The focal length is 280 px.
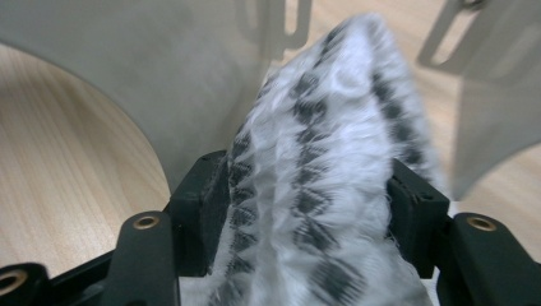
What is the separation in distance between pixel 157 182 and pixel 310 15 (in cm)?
16.1

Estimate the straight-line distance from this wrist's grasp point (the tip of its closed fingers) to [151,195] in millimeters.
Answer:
68

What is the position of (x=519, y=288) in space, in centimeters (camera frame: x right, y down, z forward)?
(4.2, 2.3, 4.6)

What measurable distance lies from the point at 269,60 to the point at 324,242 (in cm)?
13.5

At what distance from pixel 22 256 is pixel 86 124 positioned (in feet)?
0.232

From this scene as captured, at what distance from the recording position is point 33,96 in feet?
0.545

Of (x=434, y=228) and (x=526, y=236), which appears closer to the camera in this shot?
(x=434, y=228)

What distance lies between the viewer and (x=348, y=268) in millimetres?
71

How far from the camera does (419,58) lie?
179mm

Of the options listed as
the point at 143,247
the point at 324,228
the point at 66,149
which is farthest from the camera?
the point at 66,149

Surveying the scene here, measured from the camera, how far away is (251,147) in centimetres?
10.4

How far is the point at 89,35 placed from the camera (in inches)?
2.93

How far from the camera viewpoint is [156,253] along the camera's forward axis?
0.054 metres

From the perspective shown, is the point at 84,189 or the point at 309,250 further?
the point at 84,189

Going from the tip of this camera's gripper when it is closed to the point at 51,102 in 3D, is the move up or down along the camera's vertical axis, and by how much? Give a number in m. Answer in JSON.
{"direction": "up", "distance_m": 0.036}

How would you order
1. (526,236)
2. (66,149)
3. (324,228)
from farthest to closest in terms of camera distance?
1. (66,149)
2. (526,236)
3. (324,228)

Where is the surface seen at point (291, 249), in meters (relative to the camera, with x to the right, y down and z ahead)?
(0.006, 0.027, 0.076)

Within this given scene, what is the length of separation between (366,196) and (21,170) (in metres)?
0.164

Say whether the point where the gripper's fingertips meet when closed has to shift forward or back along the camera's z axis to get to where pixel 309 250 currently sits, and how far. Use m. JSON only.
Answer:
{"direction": "back", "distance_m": 0.038}

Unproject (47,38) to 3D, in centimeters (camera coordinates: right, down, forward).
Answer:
(-5.5, -2.8, 6.9)

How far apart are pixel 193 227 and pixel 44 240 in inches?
3.76

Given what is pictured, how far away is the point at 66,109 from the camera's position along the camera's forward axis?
160 millimetres

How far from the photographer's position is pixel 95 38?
76 millimetres

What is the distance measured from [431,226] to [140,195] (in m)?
0.118

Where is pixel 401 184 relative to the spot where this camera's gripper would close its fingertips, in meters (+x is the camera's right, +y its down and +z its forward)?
(0.028, 0.002, -0.035)

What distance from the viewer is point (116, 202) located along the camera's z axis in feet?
0.420
